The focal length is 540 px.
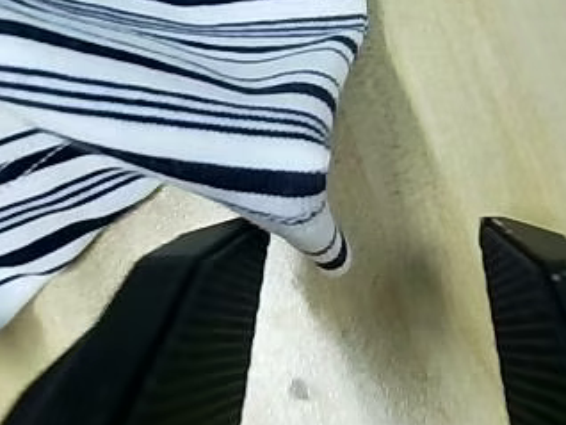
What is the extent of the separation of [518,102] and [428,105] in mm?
20

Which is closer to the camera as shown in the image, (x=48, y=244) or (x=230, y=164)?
(x=230, y=164)

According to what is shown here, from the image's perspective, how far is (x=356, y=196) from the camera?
117mm

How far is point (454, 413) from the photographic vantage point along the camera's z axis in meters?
0.112

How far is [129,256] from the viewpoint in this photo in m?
0.128

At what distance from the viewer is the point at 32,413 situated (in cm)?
6.2

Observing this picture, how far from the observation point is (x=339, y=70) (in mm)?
109

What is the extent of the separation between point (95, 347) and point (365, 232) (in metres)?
0.064

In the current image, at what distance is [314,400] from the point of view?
121 mm

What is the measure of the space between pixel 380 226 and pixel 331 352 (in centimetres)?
3.0

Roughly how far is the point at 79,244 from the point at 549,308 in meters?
0.100

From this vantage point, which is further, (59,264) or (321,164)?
(59,264)

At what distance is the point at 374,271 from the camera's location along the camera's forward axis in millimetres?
116

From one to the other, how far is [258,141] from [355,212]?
3.2 centimetres

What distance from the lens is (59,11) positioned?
4.59 inches

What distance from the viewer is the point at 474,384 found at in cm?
11.1

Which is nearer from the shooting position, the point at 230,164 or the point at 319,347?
the point at 230,164

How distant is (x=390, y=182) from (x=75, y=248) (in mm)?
70

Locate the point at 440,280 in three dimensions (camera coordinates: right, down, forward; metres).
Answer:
(0.034, 0.015, 0.112)

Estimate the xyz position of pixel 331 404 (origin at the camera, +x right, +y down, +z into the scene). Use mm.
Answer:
(11, 42, 120)

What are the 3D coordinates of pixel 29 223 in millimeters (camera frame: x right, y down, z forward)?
(-52, 2, 127)
